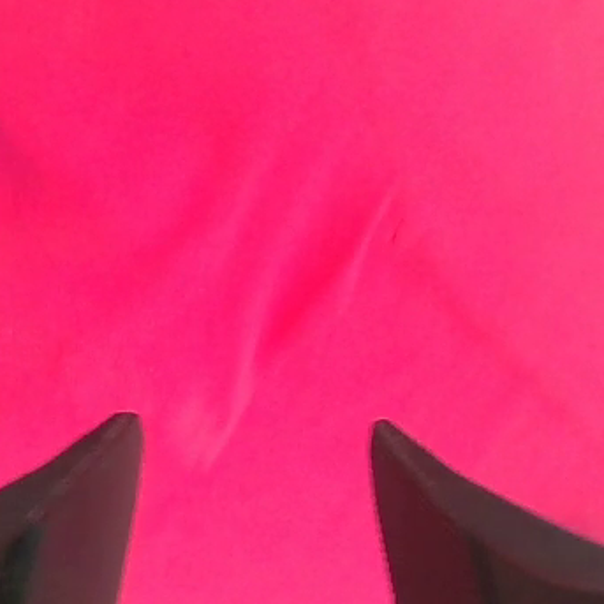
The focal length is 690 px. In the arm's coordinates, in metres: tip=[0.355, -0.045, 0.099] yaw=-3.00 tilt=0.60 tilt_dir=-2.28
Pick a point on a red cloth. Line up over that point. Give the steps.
Red cloth: pixel (266, 189)
Spot straight below the gripper: (134, 298)
Gap right in the picture ≈ 0.045 m
Gap up in the picture ≈ 0.029 m
Picture right, in the arm's axes = (cos(yaw), sin(yaw)) = (cos(-3.00), sin(-3.00)) = (-0.990, -0.141)
Picture up, in the arm's axes = (-sin(yaw), cos(yaw)) = (0.141, -0.990)
Move = gap right * picture right + gap up * picture up = 0.045 * (-0.990, -0.141) + 0.029 * (0.141, -0.990) = (-0.040, -0.035) m
Target = tip + move = (0.355, -0.045) + (-0.040, -0.035) = (0.315, -0.080) m
Distance to move = sqrt((-0.040)^2 + (-0.035)^2) = 0.053 m
Lined up before the move (within 0.02 m)? 0.053 >= 0.02, so no
